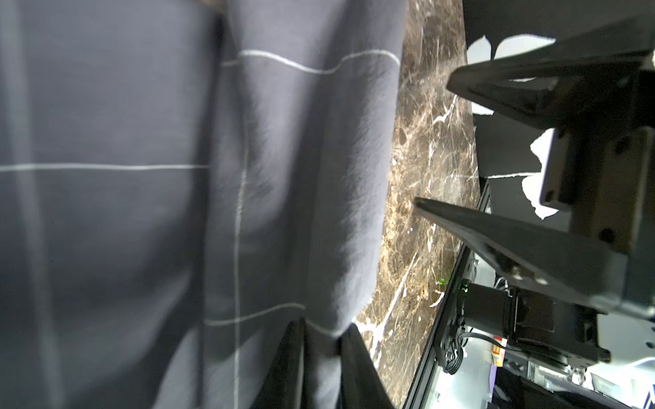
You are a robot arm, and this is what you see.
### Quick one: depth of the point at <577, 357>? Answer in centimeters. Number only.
28.8

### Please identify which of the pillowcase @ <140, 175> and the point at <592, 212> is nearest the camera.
pillowcase @ <140, 175>

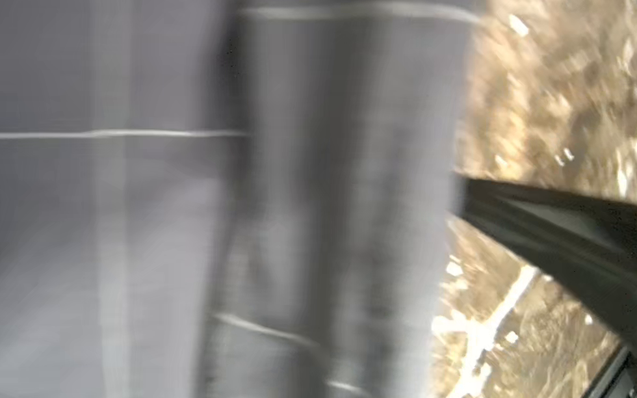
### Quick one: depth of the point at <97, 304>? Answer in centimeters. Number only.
13.7

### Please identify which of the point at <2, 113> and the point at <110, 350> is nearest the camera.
point at <2, 113>

